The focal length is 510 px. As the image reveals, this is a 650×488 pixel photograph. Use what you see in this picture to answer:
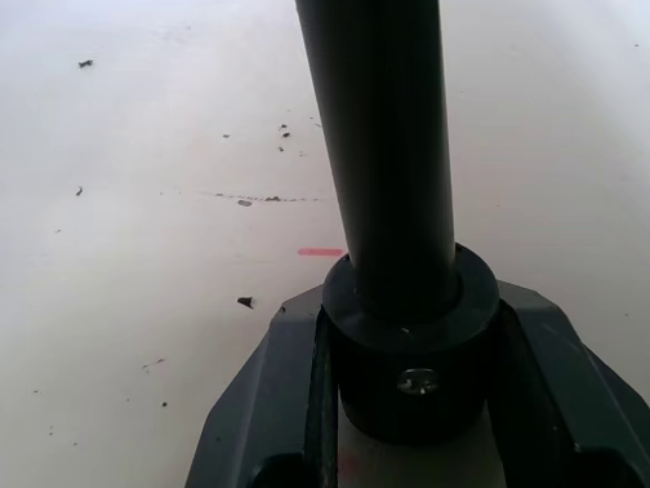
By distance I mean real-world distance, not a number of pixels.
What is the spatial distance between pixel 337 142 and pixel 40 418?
0.294 feet

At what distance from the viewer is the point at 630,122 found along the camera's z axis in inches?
6.56

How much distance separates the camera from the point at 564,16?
235 mm

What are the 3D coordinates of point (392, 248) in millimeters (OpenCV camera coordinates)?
(9, 1, 70)

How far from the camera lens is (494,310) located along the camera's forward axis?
0.245 ft

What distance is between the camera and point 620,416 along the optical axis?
0.060m

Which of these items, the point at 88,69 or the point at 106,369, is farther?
the point at 88,69

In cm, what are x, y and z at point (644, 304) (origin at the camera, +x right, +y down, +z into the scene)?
(7.4, 1.4, 11.2)

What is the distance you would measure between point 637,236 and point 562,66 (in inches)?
3.97

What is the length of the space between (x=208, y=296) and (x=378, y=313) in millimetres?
62

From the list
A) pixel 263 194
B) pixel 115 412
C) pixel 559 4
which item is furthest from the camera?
pixel 559 4

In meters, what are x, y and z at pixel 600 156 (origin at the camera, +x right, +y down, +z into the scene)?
(0.087, -0.027, 0.154)

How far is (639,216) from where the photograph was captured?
0.133 metres

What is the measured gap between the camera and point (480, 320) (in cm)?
7.4

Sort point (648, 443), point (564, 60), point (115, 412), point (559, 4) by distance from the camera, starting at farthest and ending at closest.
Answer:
1. point (559, 4)
2. point (564, 60)
3. point (115, 412)
4. point (648, 443)

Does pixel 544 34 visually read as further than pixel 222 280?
Yes

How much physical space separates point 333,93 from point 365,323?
0.034 metres

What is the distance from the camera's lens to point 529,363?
0.066 meters

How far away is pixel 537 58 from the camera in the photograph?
205mm

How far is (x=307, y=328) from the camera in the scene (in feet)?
0.246

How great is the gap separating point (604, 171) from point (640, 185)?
0.036ft

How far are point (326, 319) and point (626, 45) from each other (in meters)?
0.205

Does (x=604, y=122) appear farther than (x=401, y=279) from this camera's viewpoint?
Yes
